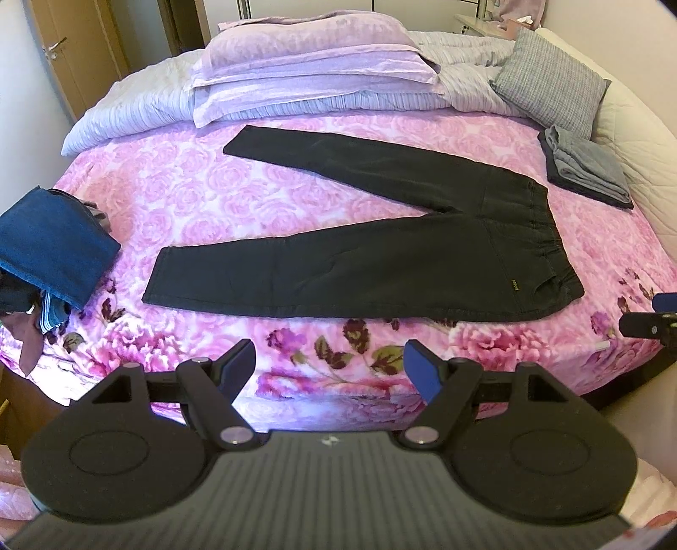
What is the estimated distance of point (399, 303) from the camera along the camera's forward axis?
501mm

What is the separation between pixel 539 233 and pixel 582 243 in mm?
149

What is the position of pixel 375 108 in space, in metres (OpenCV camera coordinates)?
(0.130, -0.499, 0.864)

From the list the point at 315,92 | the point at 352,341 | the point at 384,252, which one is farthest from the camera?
the point at 315,92

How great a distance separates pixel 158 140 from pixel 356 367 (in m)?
0.946

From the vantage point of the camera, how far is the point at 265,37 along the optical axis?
0.725 m

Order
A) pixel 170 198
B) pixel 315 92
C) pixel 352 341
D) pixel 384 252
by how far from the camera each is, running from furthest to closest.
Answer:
pixel 315 92 → pixel 170 198 → pixel 384 252 → pixel 352 341

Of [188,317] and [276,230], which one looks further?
[276,230]

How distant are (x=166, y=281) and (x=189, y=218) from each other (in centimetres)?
17.6

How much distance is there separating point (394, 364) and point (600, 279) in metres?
0.535

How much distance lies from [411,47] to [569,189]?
615 millimetres

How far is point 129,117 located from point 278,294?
2.987 feet

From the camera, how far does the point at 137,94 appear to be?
86.6 centimetres

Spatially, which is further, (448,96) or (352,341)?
(448,96)

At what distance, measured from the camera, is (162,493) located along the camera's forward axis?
0.131 feet

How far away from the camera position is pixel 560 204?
664mm

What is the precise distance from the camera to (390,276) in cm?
53.1

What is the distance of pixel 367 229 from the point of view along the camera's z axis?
0.591 m

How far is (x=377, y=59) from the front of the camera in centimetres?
74.9

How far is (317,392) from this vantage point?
43.7 cm

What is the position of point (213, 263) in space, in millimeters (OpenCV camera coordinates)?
(-222, -19, 560)

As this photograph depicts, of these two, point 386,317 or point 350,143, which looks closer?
point 386,317

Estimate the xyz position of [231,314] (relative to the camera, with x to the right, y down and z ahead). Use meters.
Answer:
(-0.166, 0.066, 0.499)
